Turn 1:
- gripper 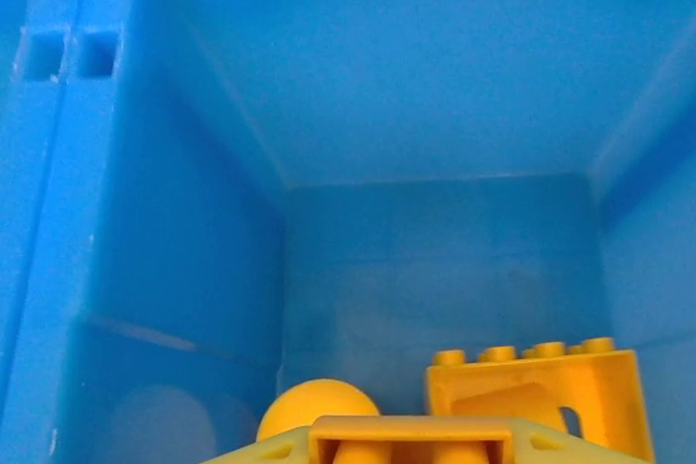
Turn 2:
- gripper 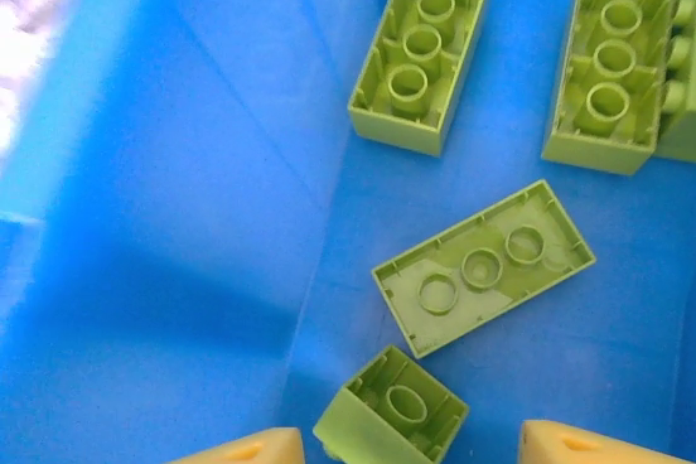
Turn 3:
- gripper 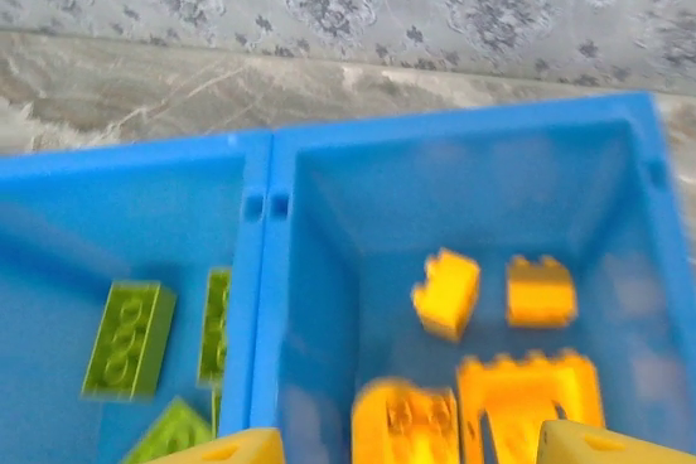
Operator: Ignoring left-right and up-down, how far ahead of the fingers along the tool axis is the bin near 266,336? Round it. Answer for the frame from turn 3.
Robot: Looks like 3 inches.
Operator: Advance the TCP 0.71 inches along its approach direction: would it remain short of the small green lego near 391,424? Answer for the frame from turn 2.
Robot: Yes.
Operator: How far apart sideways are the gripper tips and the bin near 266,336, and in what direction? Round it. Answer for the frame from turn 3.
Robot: About 2 inches left, I think.
